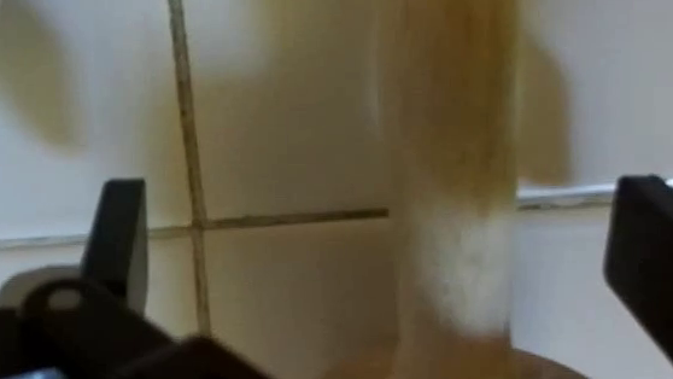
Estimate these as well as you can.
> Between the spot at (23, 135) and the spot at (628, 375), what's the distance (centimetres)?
about 13 cm
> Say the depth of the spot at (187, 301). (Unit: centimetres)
about 18 cm
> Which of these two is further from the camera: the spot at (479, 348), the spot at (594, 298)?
the spot at (594, 298)
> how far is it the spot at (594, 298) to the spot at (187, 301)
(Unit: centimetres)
about 8 cm
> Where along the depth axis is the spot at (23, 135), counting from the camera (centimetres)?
about 17 cm
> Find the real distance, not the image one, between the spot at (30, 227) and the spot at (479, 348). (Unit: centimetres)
about 9 cm
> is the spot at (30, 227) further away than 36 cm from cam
nope
